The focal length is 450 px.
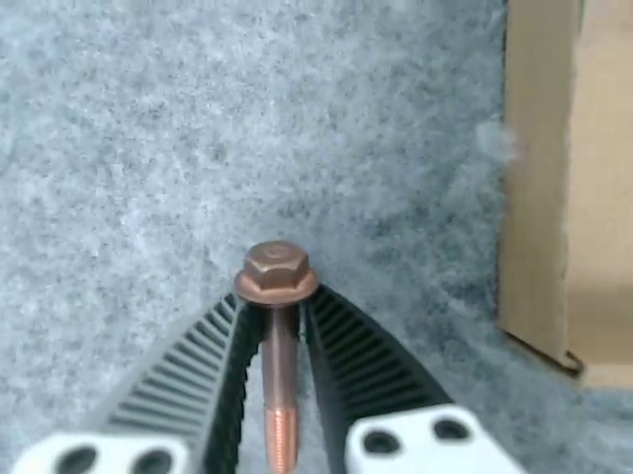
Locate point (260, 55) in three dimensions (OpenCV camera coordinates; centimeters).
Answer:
(-1.8, -5.9, 14.4)

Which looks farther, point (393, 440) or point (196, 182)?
point (196, 182)

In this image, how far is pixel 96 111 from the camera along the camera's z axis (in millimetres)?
145

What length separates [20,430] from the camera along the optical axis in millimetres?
145

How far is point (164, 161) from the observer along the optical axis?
0.145 m

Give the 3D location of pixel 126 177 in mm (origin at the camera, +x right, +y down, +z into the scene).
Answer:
(-62, -20, 145)

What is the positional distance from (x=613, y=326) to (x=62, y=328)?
175 mm

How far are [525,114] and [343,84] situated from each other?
55 millimetres

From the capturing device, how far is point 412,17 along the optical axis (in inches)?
5.62

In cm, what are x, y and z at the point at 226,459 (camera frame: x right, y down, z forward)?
(-1.7, 4.2, 8.5)

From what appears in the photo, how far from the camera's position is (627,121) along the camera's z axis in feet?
0.445

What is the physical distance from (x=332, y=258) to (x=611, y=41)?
0.108 m

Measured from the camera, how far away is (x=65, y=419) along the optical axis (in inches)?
5.72

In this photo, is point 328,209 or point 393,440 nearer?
point 393,440

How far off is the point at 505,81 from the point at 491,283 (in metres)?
0.064

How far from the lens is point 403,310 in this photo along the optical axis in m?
0.143

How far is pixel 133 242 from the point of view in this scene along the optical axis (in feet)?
0.477

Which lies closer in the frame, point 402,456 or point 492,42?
point 402,456

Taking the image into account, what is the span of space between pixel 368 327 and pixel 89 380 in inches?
3.88

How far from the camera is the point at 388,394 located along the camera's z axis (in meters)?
0.085

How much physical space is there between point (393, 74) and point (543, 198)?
61mm
